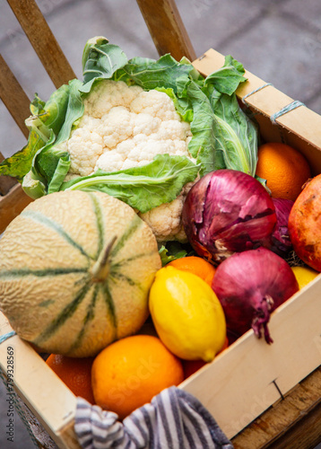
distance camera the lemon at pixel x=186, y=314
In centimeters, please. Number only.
57.7
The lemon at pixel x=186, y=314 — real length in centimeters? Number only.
8.6
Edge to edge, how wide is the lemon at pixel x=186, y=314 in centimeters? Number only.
5.7
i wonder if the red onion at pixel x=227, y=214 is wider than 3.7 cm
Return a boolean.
true
